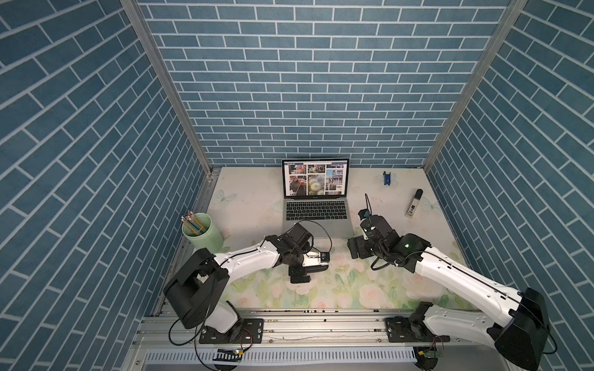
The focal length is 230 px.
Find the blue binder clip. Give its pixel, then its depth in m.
(387, 175), 1.181 m
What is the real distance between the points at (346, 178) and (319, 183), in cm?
12.6
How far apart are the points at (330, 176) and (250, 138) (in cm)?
43.9
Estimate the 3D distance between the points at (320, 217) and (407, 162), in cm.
60.4
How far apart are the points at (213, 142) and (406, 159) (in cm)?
101.4
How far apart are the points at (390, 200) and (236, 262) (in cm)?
83.6
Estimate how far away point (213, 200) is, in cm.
110.5
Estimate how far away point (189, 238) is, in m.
0.826
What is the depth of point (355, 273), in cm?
87.6
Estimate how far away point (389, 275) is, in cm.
87.3
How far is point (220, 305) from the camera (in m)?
0.548
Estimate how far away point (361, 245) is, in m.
0.713
